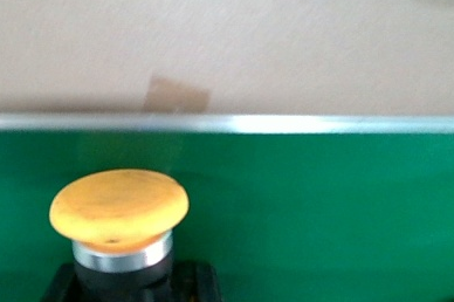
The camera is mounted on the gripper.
Prompt: Planning a pinch grasp: is the yellow-capped button at pixel column 115, row 212 narrower than the 20 mm finger gap?
(A) No
(B) Yes
Response: A

